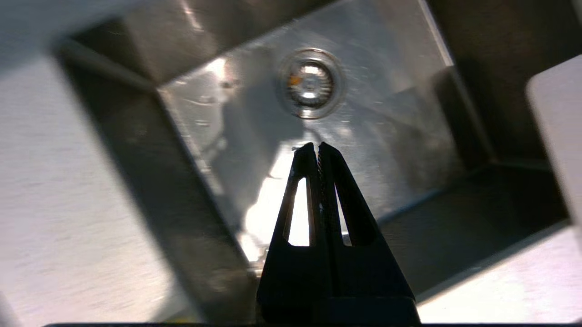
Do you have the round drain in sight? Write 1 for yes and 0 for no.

1

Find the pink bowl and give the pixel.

Not in the image.

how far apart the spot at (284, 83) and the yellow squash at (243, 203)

Not in this picture.

